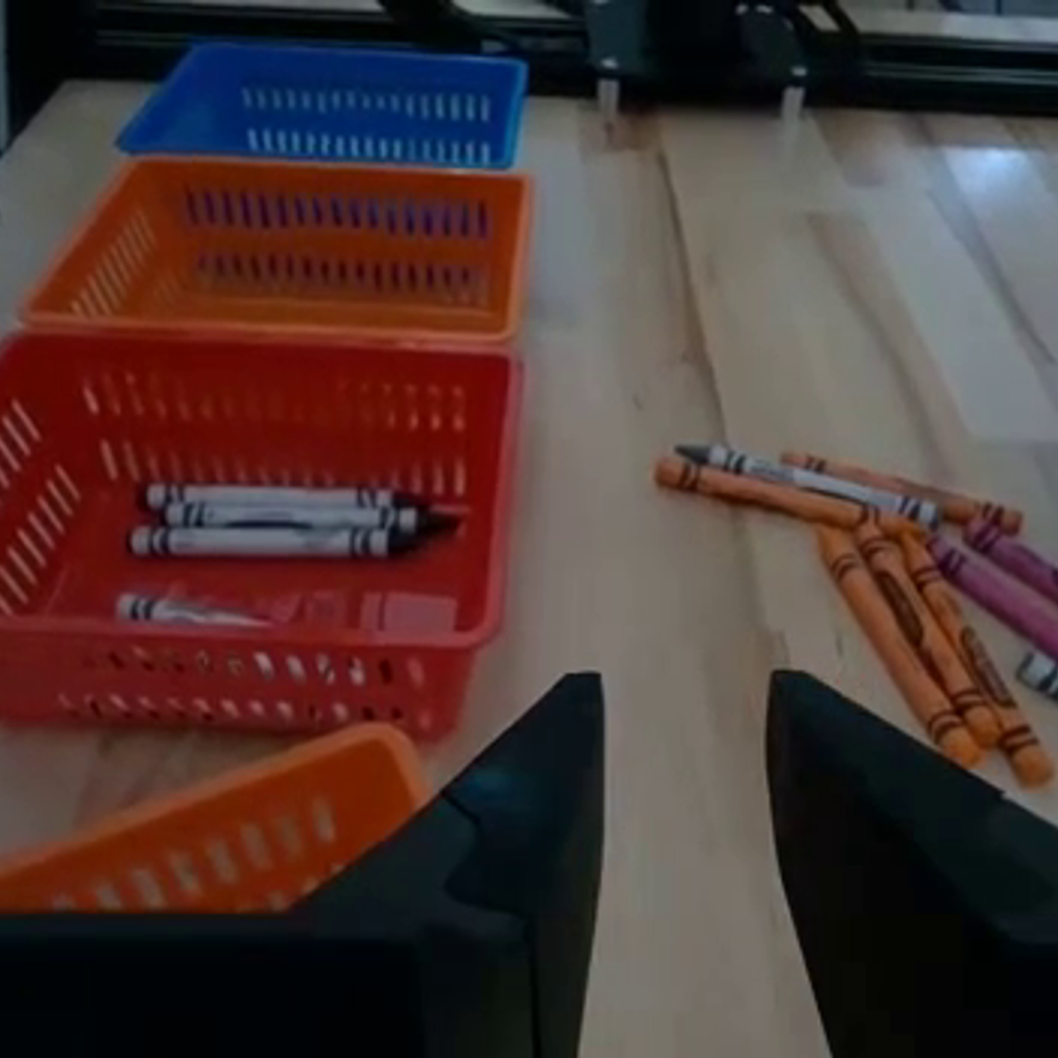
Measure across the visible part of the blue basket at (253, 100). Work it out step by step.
True size ≈ 15.6 cm
Edges: (150, 98), (519, 112)
Apparent size = √((519 − 150)² + (112 − 98)²) = 369 px
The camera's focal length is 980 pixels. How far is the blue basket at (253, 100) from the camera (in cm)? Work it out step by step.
Depth = focal length × true size / apparent size = 980 × 15.6 / 369 = 41.4 cm
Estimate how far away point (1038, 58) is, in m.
0.613
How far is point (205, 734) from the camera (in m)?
0.259
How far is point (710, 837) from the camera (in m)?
0.248
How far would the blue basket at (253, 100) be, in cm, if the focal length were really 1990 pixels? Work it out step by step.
Depth = focal length × true size / apparent size = 1990 × 15.6 / 369 = 84.1 cm
